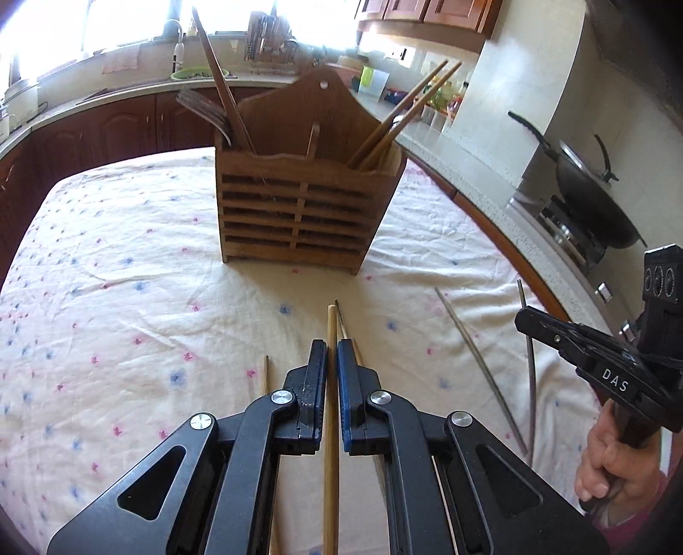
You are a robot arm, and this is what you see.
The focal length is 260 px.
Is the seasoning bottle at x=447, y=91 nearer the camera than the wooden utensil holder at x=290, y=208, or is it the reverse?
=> wooden utensil holder
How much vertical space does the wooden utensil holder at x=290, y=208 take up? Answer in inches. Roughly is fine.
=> 5
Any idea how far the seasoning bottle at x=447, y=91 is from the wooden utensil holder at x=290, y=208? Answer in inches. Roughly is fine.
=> 47
